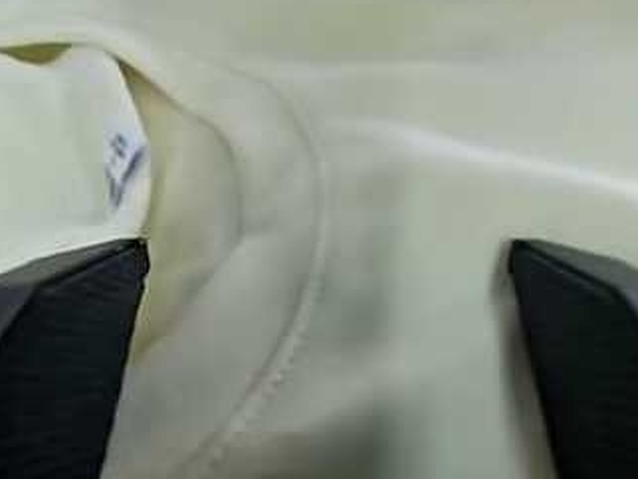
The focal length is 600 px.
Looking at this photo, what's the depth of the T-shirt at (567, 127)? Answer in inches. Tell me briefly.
Roughly 4.7 inches.
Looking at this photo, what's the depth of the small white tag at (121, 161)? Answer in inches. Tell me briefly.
Roughly 4.9 inches.
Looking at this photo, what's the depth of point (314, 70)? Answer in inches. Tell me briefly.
Roughly 5.4 inches.
